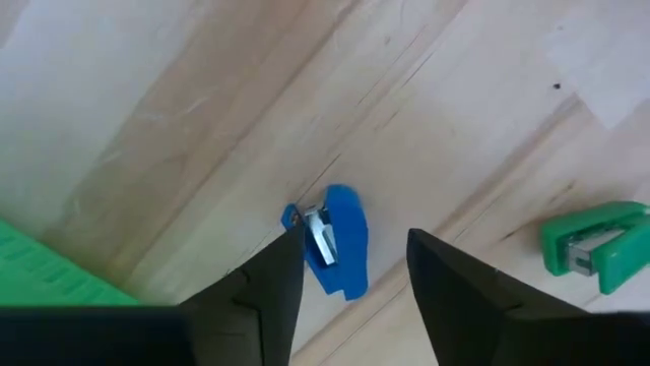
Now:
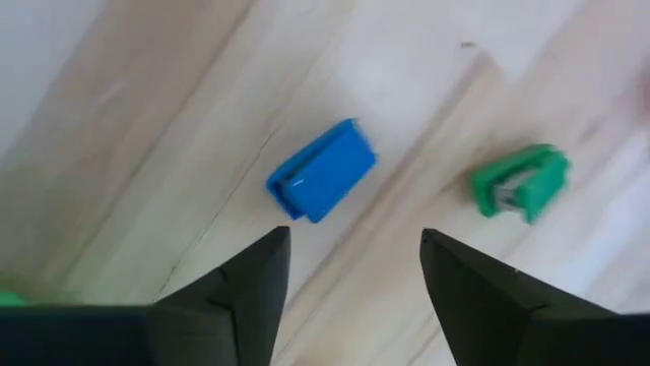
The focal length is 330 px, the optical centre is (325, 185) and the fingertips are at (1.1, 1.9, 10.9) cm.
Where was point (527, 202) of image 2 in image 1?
[604, 269]
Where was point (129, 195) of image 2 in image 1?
[198, 199]
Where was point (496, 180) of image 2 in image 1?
[571, 235]
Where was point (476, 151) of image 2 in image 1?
[551, 200]
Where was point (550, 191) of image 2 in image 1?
[637, 264]
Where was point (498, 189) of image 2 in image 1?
[572, 247]
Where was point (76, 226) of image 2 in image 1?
[150, 220]
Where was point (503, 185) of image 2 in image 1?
[578, 244]
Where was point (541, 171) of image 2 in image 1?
[628, 234]
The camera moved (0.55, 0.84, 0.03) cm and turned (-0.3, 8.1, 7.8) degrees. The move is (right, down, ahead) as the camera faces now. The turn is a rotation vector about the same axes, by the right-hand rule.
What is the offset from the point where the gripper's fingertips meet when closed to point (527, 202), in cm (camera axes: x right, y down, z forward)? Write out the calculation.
Same point in image 1: (604, 269)
Lens distortion: small
Corrected for the turn = (604, 269) rotated by (0.3, -8.1, -7.8) degrees = (539, 227)
Shift in y = 227 - 202 = 25 px
Pixels from centre = 227 - 185 = 42 px
Depth = (focal length · move down - pixels from centre · move ahead) / shift = (330 · 0.84 - 42 · 0.03) / 25 = (277.2 - 1.26) / 25 = 275.94 / 25 = 11.0 cm
Right of the camera = (x - centre x) · depth / focal length = (527 - 325) · 11.0 / 330 = 6.7 cm
Down from the camera = (y - centre y) · depth / focal length = (202 - 185) · 11.0 / 330 = 0.6 cm
Offset = (right, down, depth) - fingertips = (6.7, 0.6, 11.0) - (1.1, 1.9, 10.9) = (5.6, -1.3, 0.1) cm
Between the fingers? no
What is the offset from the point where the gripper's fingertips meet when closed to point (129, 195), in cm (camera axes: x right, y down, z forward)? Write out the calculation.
Same point in image 1: (198, 199)
Lens distortion: small
Corrected for the turn = (198, 199) rotated by (0.3, -8.1, -7.8) degrees = (144, 220)
Shift in y = 220 - 195 = 25 px
Pixels from centre = 220 - 185 = 35 px
Depth = (focal length · move down - pixels from centre · move ahead) / shift = (330 · 0.84 - 35 · 0.03) / 25 = (277.2 - 1.05) / 25 = 276.15 / 25 = 11.0 cm
Right of the camera = (x - centre x) · depth / focal length = (129 - 325) · 11.0 / 330 = -6.5 cm
Down from the camera = (y - centre y) · depth / focal length = (195 - 185) · 11.0 / 330 = 0.3 cm
Offset = (right, down, depth) - fingertips = (-6.5, 0.3, 11.0) - (1.1, 1.9, 10.9) = (-7.6, -1.6, 0.1) cm
Between the fingers? no
